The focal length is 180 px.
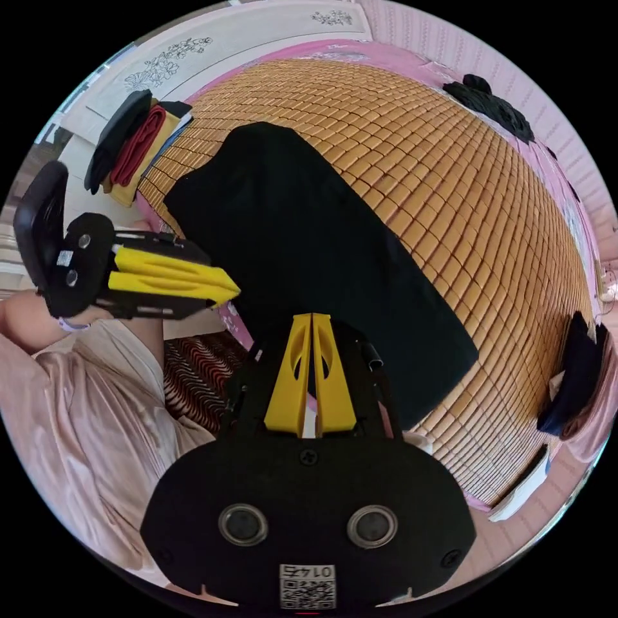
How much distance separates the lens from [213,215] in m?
0.228

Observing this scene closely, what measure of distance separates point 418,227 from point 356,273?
123 millimetres

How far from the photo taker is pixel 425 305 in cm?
20.1

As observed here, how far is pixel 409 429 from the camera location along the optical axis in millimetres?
199

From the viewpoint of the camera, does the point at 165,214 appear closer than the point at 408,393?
No

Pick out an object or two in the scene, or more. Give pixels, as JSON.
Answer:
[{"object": "bed", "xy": [360, 31]}]

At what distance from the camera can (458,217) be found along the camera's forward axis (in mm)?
199

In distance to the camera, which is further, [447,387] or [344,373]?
[447,387]

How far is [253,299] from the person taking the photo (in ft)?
0.742

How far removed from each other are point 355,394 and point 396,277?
18.2cm

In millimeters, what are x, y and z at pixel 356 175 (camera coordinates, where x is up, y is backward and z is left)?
(212, -221, -71)

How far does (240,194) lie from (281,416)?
289mm

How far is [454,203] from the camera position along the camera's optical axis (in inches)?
7.90

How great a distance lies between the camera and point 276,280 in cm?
22.1

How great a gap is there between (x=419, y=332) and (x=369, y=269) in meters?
0.101

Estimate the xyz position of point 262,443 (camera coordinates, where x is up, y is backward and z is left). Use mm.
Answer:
(-40, -47, 15)

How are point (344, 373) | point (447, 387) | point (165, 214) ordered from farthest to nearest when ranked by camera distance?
point (165, 214) > point (447, 387) > point (344, 373)

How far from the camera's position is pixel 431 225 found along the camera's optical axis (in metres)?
0.209
